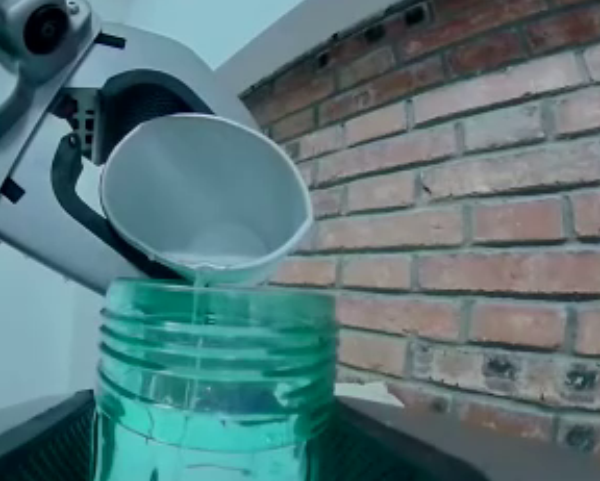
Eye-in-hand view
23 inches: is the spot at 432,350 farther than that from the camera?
No.
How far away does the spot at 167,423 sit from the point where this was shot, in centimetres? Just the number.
5.6
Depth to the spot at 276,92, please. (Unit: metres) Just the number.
0.651
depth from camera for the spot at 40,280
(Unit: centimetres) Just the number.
95.4
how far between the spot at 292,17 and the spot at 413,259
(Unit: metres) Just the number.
0.404
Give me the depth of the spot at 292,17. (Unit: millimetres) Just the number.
450
